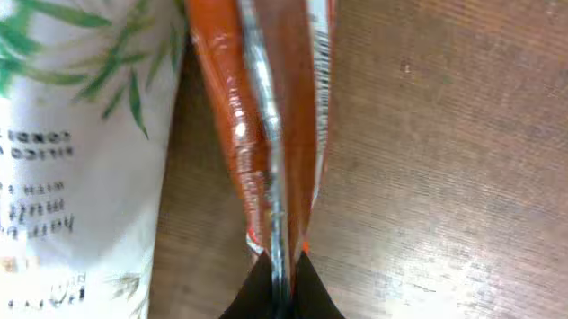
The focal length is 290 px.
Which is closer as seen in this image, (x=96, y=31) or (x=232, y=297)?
(x=96, y=31)

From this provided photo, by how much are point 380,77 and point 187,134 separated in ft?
0.23

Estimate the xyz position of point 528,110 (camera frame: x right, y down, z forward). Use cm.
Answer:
(8.0, -1.6, 9.5)

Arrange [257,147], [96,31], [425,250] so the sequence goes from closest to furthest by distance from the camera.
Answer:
1. [96,31]
2. [257,147]
3. [425,250]

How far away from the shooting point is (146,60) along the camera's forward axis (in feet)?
0.25

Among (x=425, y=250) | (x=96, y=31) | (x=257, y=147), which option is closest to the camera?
(x=96, y=31)

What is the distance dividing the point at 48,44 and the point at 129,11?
0.70 inches

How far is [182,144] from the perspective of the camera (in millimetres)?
107

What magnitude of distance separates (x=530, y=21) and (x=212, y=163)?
0.11 metres

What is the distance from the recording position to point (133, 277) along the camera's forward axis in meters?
0.10

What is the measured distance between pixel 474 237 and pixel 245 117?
0.09 meters

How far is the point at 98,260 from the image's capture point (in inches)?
3.36

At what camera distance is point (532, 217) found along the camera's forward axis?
0.10 m

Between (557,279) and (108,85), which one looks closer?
(108,85)

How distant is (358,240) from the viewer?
11.0 centimetres

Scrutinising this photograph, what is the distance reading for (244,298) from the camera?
0.206 feet

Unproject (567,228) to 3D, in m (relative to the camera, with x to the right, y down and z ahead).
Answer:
(0.100, 0.024, 0.103)

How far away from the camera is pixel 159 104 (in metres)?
0.09

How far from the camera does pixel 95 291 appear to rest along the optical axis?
8.9cm

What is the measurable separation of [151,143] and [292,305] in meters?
0.06

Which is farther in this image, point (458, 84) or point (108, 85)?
point (458, 84)

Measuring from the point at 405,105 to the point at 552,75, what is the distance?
4.6 centimetres

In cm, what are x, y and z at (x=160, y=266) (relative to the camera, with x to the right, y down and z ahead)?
(-5.1, 4.4, 12.0)
